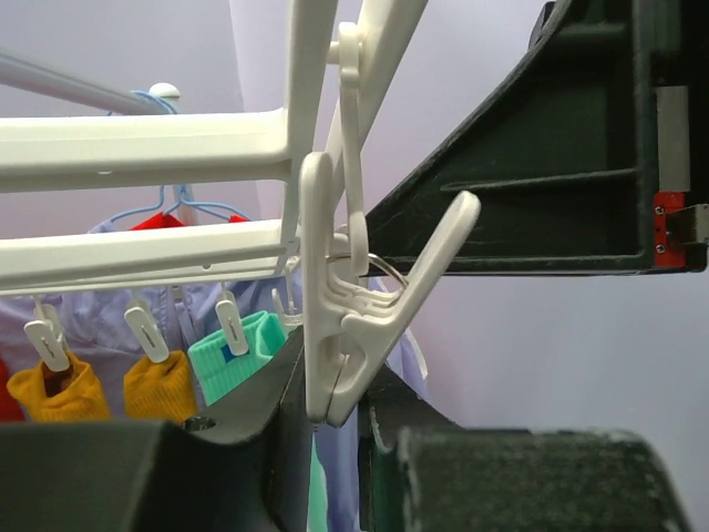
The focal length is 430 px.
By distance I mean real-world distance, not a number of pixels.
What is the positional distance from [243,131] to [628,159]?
0.09m

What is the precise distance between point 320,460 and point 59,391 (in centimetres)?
27.3

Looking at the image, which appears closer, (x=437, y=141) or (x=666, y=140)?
(x=666, y=140)

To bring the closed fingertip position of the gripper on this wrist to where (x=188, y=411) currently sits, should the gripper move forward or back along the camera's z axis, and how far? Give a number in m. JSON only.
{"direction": "forward", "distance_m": 0.220}

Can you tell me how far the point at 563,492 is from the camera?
3.1 centimetres

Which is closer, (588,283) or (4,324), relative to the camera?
(4,324)

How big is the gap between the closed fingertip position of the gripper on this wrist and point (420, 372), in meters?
0.40

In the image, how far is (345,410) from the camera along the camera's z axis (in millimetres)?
87

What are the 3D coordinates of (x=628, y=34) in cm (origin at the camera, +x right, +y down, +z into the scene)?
(6.7, -5.9, 10.7)

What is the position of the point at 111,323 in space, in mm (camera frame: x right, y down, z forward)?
(-225, 48, 384)

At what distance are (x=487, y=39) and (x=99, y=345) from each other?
51.3cm

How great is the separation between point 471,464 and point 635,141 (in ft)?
0.35

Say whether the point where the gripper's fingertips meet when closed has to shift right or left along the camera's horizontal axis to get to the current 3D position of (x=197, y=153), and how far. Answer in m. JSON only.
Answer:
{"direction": "left", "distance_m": 0.027}

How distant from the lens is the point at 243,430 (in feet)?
0.23

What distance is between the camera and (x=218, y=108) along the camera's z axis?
0.70 meters

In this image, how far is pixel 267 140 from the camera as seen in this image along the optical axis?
3.80 inches

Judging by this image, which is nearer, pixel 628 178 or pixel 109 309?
pixel 628 178

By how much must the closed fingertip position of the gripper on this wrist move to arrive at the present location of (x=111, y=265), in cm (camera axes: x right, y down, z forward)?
(-9.2, -2.6, 2.3)

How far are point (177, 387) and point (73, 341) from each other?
0.348 feet

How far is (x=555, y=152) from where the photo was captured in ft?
0.38

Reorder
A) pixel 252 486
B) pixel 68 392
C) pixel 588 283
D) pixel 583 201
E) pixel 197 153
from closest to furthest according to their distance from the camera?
pixel 252 486, pixel 197 153, pixel 583 201, pixel 68 392, pixel 588 283

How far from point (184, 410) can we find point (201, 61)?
553mm

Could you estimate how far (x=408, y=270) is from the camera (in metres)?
0.13

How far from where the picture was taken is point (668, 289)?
0.45 meters

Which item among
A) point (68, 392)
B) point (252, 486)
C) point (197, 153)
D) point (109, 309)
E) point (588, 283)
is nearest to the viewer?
point (252, 486)

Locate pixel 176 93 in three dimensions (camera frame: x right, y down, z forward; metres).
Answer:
(-0.191, -0.182, 0.443)

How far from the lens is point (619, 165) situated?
109 mm
